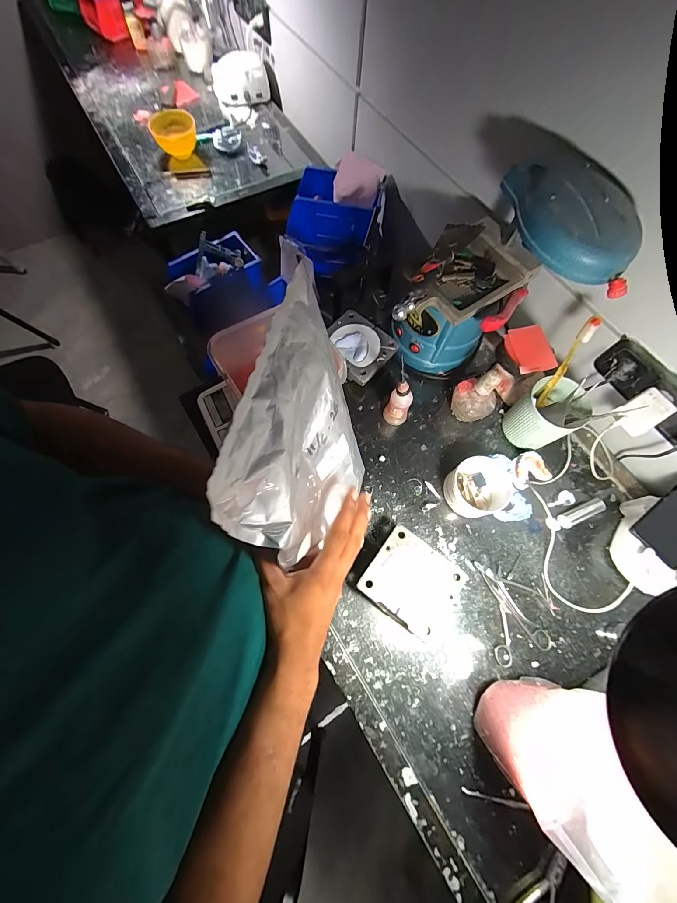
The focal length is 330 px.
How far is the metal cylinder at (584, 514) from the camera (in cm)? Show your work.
Opposite edges: (558, 525), (605, 502)
Real size parallel to the image plane ≈ 9.1 cm
Size in pixels = √((605 − 558)² + (525 − 502)²) = 52 px
Depth = focal length × real size / size in pixels = 330 × 9.1 / 52 = 57.8 cm
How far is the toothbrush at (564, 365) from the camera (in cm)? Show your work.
Opposite edges: (597, 316), (536, 406)
Real size parallel to the image plane ≈ 17.5 cm
Size in pixels = √((597 − 536)² + (406 − 316)²) = 109 px
Depth = focal length × real size / size in pixels = 330 × 17.5 / 109 = 53.0 cm
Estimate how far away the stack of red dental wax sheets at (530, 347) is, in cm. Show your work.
Opposite edges: (507, 355), (550, 345)
Real size parallel to the image plane ≈ 7.0 cm
Size in pixels = √((550 − 507)² + (355 − 345)²) = 44 px
Depth = focal length × real size / size in pixels = 330 × 7.0 / 44 = 52.5 cm
